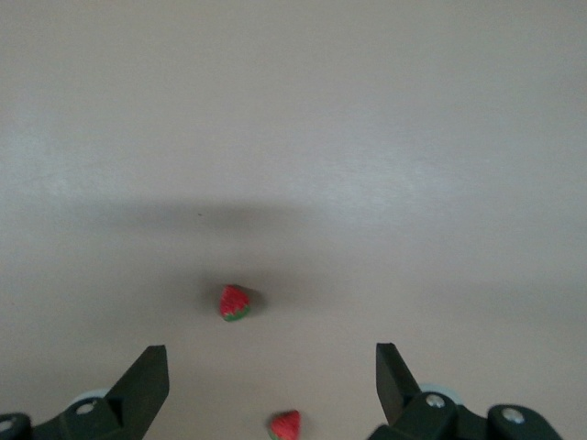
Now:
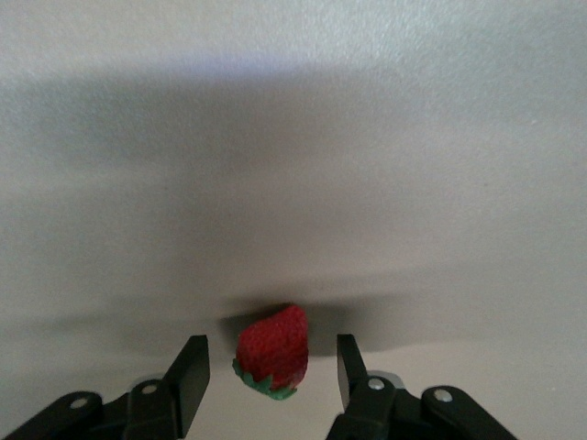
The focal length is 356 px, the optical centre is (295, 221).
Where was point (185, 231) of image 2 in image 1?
[258, 364]
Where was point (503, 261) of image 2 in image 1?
[375, 394]
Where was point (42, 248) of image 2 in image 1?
[203, 363]
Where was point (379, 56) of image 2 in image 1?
[332, 317]
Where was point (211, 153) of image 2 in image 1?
[273, 338]
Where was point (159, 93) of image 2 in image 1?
[261, 317]
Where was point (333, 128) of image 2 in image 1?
[315, 336]
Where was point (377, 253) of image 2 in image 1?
[327, 383]
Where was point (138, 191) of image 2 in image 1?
[245, 347]
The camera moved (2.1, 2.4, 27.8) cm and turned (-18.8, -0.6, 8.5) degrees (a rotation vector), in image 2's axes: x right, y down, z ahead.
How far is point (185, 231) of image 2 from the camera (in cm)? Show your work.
In image 1: (258, 364)
Lens distortion: small
Without the rotation = (258, 364) rotated by (18.8, 0.6, -8.5) degrees = (276, 244)
Shift in x = 276 - 185 = 91 px
Pixels from centre = 276 - 295 = -19 px
Depth = (focal length * move right - pixels from centre * move ahead) / shift = (356 * 2.1 - (-19) * 27.8) / 91 = (747.6 - (-528.2)) / 91 = 1275.8 / 91 = 14.0 cm
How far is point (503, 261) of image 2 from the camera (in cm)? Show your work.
In image 1: (375, 394)
Lens distortion: small
Without the rotation = (375, 394) rotated by (18.8, 0.6, -8.5) degrees = (386, 254)
Shift in x = 386 - 503 = -117 px
Pixels from centre = 386 - 295 = 91 px
Depth = (focal length * move right - pixels from centre * move ahead) / shift = (356 * 2.1 - 91 * 27.8) / (-117) = (747.6 - 2529.8) / (-117) = -1782.2 / (-117) = 15.2 cm
